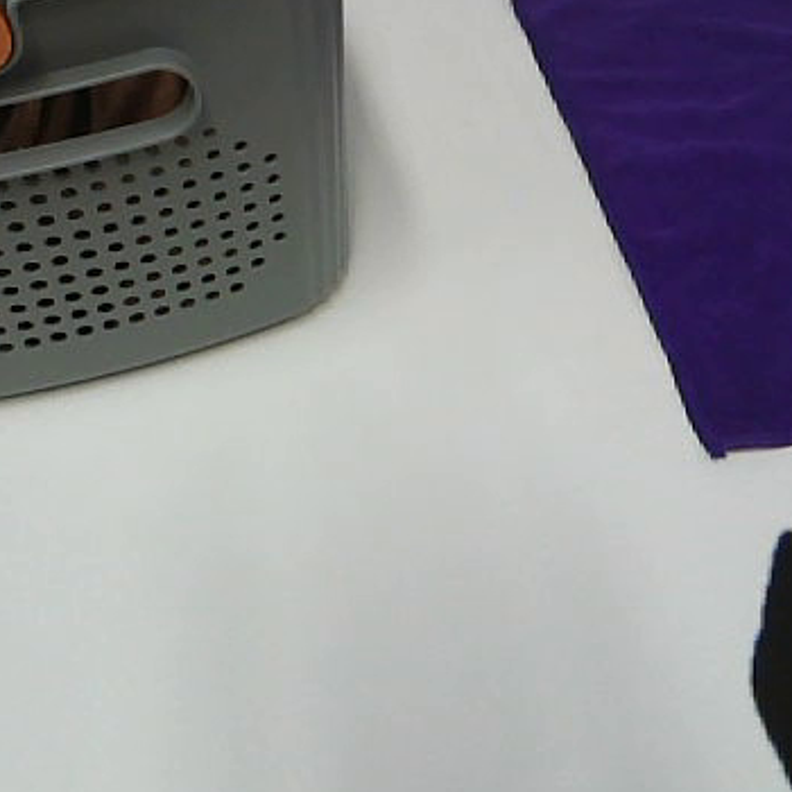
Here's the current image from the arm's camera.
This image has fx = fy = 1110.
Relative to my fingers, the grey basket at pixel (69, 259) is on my left.
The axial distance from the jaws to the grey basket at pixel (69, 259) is 28.8cm.
